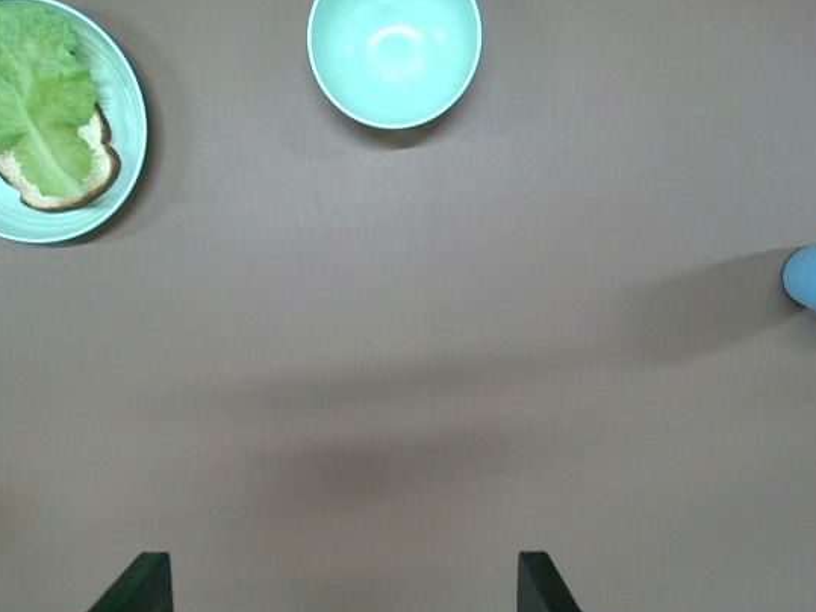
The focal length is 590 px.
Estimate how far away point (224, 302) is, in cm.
53.7
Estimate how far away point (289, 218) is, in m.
0.525
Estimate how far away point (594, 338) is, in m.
0.542
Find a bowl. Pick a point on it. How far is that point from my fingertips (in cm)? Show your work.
Where the fingertips would meet: at (346, 564), depth ≈ 16.4 cm
Bowl: at (394, 37), depth ≈ 48.8 cm
Forward = object depth − fingertip depth = 48.8 − 16.4 = 32.4 cm
Right of the fingertips ≈ 2.0 cm
Down from the fingertips ≈ -31.8 cm
Straight-line distance = √(forward² + right² + down²) = √(32.4² + 2.0² + (-31.8)²) = 45.4 cm
